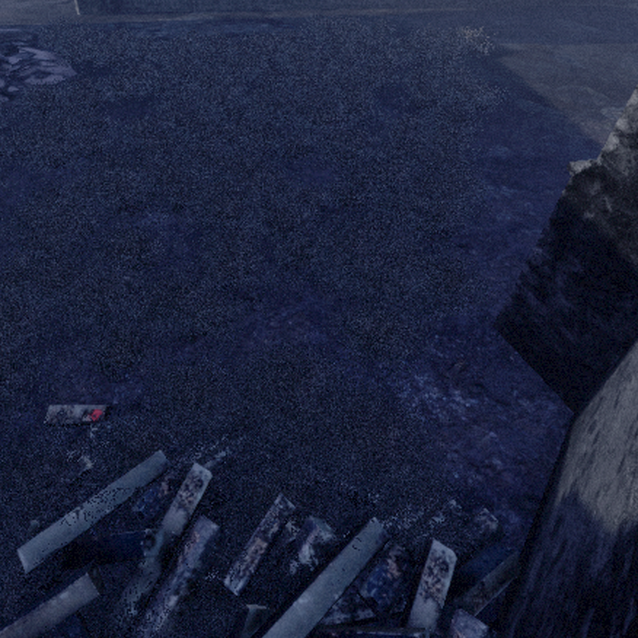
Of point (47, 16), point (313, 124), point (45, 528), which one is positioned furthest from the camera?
point (47, 16)

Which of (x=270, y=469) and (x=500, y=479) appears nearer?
(x=270, y=469)

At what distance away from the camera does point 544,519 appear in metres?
4.09

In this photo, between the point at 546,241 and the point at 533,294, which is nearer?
the point at 546,241

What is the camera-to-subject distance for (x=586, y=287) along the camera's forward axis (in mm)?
4668

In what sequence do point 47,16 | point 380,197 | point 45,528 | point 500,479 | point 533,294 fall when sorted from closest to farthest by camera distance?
point 45,528 < point 500,479 < point 533,294 < point 380,197 < point 47,16

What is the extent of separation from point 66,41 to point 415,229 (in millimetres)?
11835

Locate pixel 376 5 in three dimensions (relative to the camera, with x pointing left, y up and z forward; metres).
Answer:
(-2.04, 11.45, 16.64)

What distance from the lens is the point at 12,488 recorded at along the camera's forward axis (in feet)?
13.0

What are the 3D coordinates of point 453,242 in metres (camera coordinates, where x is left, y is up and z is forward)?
(-2.01, 1.18, 7.21)

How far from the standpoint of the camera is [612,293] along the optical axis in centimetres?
444

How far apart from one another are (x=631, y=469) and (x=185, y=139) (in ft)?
26.6

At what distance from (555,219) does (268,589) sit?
13.9ft

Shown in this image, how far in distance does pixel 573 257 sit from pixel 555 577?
291 centimetres

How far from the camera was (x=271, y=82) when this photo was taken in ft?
35.2

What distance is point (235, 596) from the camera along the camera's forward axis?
144 inches

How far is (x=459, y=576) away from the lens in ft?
12.6

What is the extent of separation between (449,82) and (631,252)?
8277 mm

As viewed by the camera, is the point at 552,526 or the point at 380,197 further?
the point at 380,197

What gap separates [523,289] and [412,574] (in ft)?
10.6

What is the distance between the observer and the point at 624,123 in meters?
3.91

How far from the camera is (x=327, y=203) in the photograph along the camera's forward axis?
23.8 feet

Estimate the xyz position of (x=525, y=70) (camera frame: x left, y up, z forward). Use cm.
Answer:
(-542, 663, 1259)
